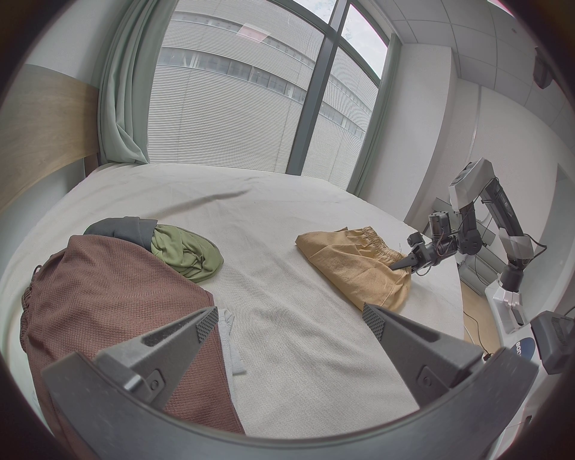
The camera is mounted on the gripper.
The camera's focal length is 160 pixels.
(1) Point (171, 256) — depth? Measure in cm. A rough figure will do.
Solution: 20
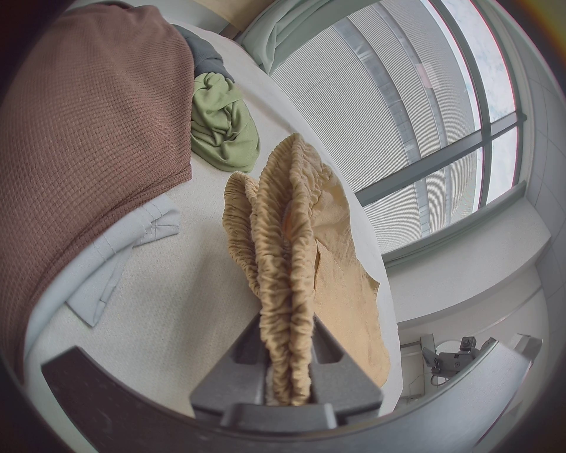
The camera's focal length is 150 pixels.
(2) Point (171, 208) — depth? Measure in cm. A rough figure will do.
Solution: 9
